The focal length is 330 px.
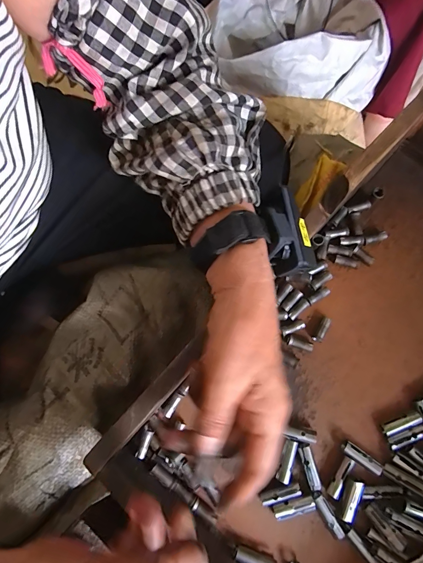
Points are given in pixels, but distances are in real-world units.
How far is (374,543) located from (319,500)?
0.056m

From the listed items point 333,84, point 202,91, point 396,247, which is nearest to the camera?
point 202,91

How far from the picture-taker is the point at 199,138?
238 mm

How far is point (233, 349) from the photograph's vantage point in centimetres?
20.3

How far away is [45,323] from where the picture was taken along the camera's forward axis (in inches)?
27.63

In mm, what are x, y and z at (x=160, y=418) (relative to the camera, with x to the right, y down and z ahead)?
(-49, 133, 315)

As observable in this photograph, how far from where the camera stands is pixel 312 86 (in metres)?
0.539

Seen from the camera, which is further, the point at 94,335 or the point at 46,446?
the point at 94,335

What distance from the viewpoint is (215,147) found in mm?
239

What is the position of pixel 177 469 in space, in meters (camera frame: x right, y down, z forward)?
(-0.032, 0.176, 0.303)

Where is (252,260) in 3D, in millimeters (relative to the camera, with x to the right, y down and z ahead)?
(29, -14, 227)

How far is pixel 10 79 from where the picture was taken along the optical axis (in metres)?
0.234

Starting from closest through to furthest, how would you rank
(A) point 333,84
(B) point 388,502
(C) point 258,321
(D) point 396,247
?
(C) point 258,321 → (B) point 388,502 → (D) point 396,247 → (A) point 333,84

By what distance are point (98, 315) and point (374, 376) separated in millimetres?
285

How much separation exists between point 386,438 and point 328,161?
0.295 metres

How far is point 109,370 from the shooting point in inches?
12.95

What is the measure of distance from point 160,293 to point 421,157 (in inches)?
12.54

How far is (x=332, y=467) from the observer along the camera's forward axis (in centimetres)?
30.0

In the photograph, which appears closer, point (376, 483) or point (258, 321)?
point (258, 321)

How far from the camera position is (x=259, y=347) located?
0.205m

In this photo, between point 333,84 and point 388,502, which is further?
point 333,84

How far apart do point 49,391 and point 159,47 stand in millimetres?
308

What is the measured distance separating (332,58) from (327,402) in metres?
0.526
